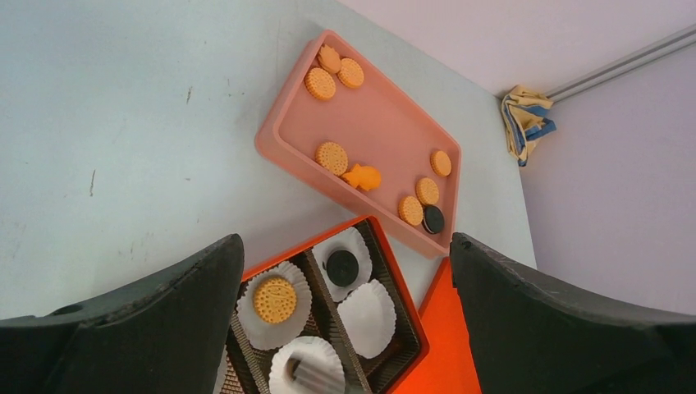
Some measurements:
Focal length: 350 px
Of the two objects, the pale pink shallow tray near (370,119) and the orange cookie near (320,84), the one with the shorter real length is the orange cookie.
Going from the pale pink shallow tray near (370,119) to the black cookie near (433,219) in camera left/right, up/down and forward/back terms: 10.4 cm to the right, 16.0 cm down and 1.3 cm forward.
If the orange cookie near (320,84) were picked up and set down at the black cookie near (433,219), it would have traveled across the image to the right.
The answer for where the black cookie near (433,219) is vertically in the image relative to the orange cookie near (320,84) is down.
